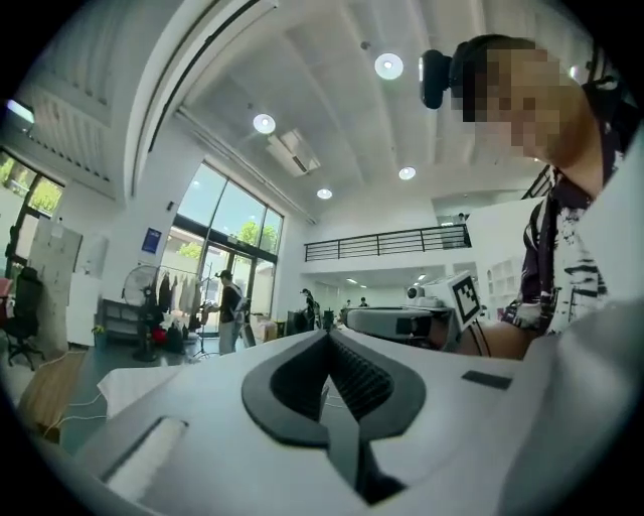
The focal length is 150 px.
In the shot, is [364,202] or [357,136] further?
[364,202]

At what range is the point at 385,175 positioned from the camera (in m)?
5.060

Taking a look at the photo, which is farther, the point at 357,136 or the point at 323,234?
the point at 323,234

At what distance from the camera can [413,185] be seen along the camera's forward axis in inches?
194.97

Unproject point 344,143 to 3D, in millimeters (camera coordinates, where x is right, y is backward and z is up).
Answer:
(661, -4076, 3549)

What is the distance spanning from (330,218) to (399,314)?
635.9 centimetres

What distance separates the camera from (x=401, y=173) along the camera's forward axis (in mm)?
4225

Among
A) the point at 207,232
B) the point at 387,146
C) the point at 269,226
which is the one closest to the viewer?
the point at 207,232

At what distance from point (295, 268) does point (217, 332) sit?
3.439 m

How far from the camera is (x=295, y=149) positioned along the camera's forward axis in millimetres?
3846

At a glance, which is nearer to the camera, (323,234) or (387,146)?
(387,146)

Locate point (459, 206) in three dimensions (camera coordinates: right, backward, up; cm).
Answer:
(492.7, -427.0, 185.8)

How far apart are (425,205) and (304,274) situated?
17.638 feet

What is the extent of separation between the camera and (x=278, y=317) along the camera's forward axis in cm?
485.6

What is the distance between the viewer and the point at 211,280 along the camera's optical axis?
3.417 m

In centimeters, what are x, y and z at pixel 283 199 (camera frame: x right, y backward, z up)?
(-146.8, -525.9, 213.1)

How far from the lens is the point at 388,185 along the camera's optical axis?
5.378 meters

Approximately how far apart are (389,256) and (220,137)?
20.660 feet

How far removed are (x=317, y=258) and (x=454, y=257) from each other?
4.909 metres

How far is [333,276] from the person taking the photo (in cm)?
619.3

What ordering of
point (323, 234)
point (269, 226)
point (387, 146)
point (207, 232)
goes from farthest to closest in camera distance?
1. point (323, 234)
2. point (269, 226)
3. point (387, 146)
4. point (207, 232)

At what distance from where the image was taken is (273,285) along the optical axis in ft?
17.279

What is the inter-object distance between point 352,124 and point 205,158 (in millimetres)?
4283
